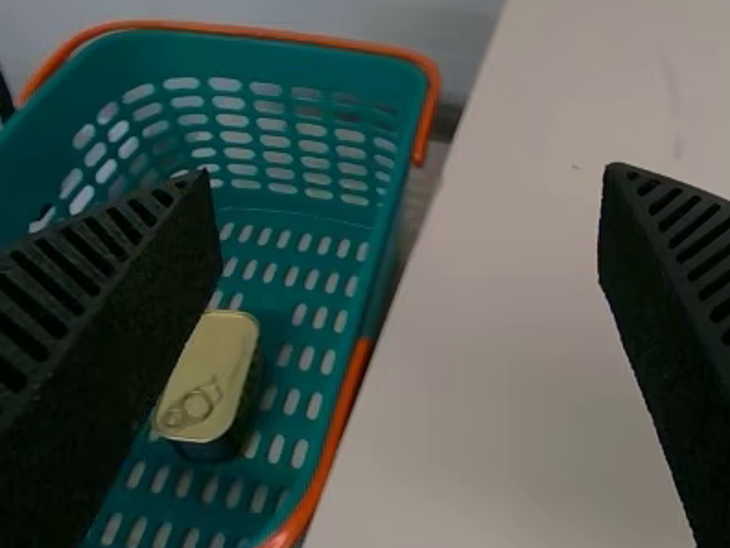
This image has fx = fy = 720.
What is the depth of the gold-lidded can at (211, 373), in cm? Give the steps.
Actual span ≈ 10.5 cm
Edge pixels: (191, 457), (227, 310)
Span in the image = √((227 - 191)² + (457 - 310)²) = 151 px
Distance = focal length · actual span / span in the image = 720 · 10.5 / 151 = 50.1 cm
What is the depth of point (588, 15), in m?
0.494
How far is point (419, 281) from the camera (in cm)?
35.5
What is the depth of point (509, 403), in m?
0.315
